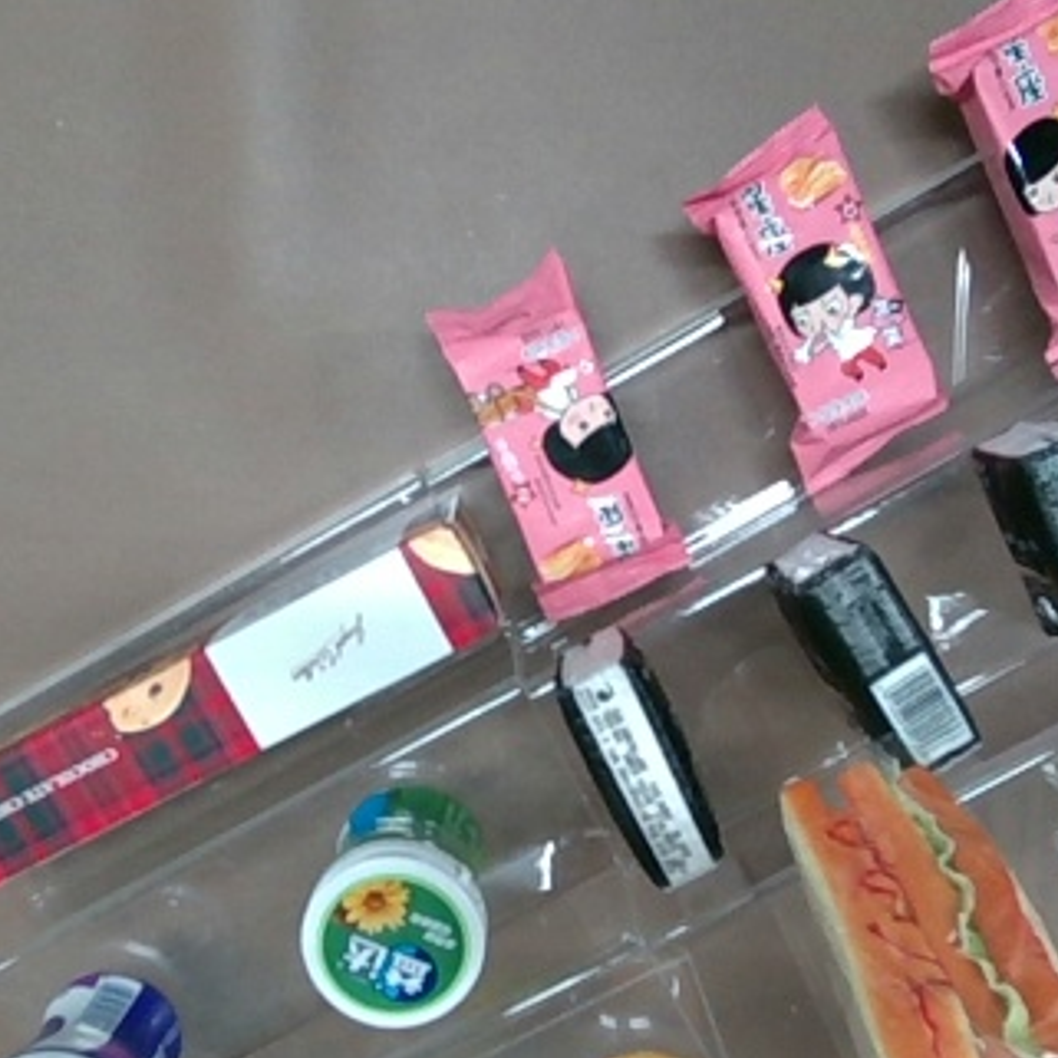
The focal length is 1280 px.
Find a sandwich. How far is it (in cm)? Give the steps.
Location: (970, 1020)
Endpoints: (848, 1018), (1047, 940)
Span in pixels = √((1047 − 848)² + (1018 − 940)²) = 214 px
Real span ≈ 5.3 cm
Distance from the camera = focal length × real span / span in pixels = 1280 × 5.3 / 214 = 31.7 cm
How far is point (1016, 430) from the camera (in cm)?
41.2
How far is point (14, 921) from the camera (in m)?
0.56
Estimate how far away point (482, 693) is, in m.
0.51
